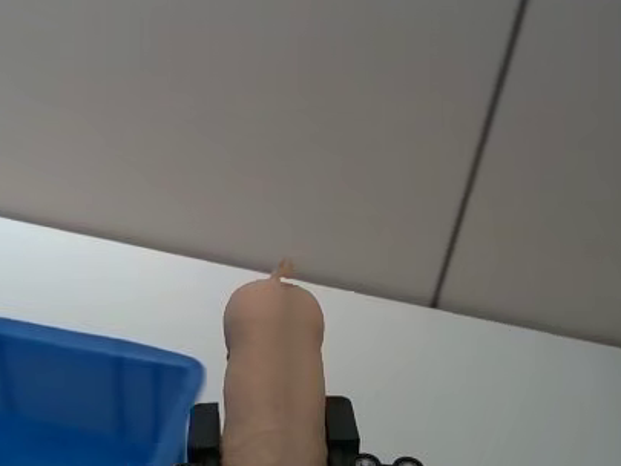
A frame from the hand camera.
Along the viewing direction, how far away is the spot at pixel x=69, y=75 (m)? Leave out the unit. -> 0.510
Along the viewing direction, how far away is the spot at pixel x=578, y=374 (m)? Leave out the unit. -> 0.498
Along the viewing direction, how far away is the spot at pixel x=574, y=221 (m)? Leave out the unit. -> 0.502
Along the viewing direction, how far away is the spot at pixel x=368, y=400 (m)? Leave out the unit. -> 0.433
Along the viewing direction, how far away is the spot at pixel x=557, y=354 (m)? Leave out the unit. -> 0.516
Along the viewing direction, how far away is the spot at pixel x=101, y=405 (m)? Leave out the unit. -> 0.348
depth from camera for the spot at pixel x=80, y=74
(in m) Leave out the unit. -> 0.508
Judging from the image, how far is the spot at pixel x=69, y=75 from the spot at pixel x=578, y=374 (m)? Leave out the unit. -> 0.490
